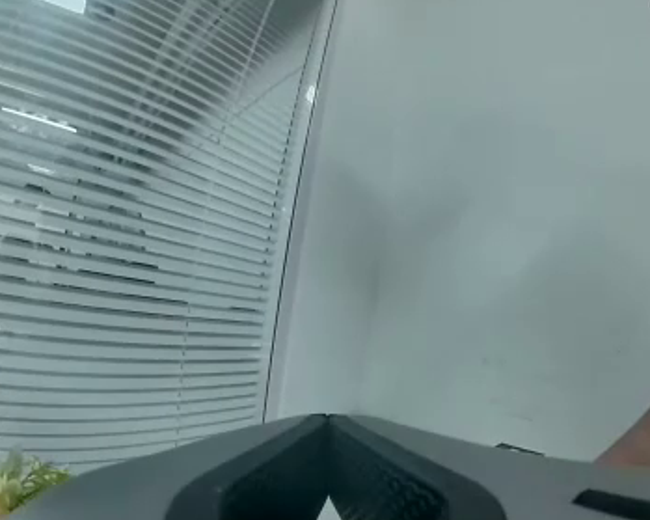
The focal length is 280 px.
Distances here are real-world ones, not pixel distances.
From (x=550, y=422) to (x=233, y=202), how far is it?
717 millimetres

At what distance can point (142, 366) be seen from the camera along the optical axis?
1.189 ft

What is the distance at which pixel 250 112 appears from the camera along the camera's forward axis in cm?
50.3

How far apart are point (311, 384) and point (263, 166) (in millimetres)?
452

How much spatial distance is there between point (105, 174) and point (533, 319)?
0.735 metres

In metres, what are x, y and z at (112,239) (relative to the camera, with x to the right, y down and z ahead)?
(-0.299, -0.032, 0.345)

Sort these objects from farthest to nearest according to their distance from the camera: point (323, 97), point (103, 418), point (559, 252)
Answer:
point (323, 97) → point (559, 252) → point (103, 418)

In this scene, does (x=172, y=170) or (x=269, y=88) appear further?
(x=269, y=88)

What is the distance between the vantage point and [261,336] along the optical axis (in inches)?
20.00

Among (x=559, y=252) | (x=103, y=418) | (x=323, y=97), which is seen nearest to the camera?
(x=103, y=418)

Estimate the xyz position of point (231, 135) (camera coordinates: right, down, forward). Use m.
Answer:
(-0.168, -0.227, 0.477)

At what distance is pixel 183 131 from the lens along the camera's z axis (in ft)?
1.364

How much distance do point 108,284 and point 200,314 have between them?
0.481 feet

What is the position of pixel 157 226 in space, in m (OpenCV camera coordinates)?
(-0.253, -0.053, 0.391)

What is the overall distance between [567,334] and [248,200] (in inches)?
24.66

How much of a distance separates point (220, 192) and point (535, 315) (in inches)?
23.74

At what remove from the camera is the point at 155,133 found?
1.261 feet

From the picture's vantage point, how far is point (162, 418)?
37.2cm

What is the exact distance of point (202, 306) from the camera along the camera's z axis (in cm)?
43.5

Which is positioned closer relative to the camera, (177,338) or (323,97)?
(177,338)

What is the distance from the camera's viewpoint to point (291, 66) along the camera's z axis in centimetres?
56.6

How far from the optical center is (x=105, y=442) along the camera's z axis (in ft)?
0.998

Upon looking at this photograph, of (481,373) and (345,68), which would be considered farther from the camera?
(345,68)
